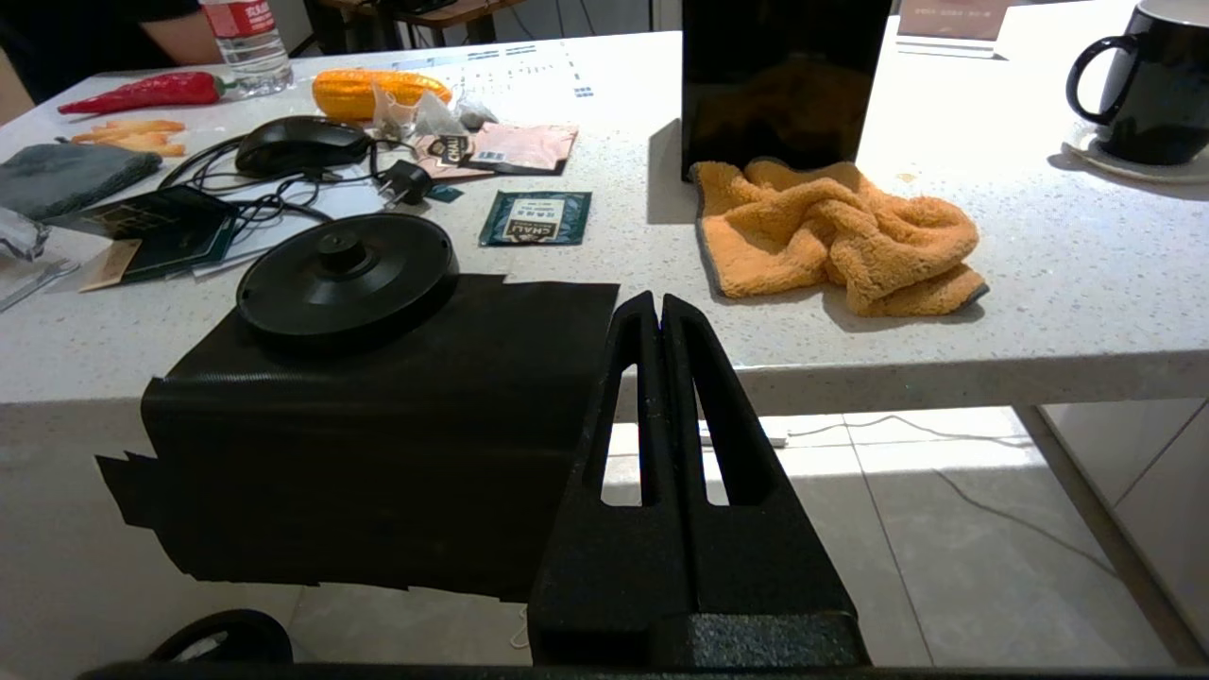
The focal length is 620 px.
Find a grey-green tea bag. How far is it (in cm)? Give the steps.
Location: (539, 218)
Edges: (487, 218), (586, 218)
Span in pixels = 586 - 487 = 99 px
True span ~ 7.2 cm
Depth = focal length * true span / span in pixels = 620 * 7.2 / 99 = 45.1 cm
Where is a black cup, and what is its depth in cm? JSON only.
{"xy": [1152, 119], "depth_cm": 43.3}
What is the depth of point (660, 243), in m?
0.421
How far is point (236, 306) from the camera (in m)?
0.356
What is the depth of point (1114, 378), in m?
0.328
